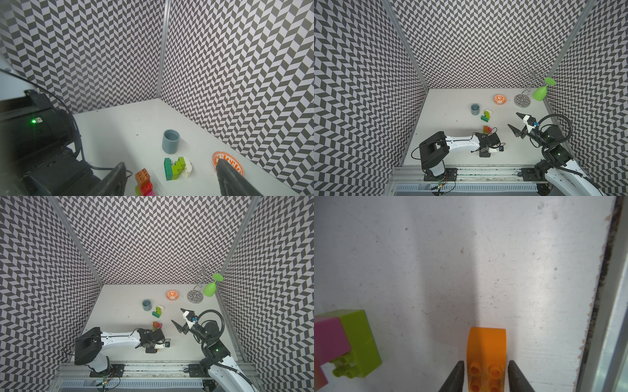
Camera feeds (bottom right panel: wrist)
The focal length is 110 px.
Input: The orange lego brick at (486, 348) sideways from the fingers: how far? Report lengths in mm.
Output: 4 mm right, approximately.
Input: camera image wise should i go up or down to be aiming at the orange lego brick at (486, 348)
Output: Up.
